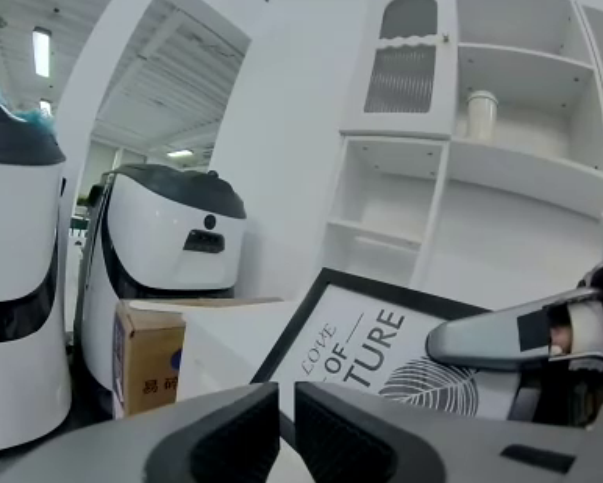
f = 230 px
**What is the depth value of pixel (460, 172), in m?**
approx. 0.630 m

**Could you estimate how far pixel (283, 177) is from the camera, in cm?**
approx. 112.5 cm

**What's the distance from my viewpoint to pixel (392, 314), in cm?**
approx. 17.3 cm

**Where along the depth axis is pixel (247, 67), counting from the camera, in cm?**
approx. 149.5 cm

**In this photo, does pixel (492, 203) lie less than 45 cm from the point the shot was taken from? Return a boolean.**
false

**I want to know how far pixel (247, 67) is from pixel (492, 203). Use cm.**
approx. 171.3 cm

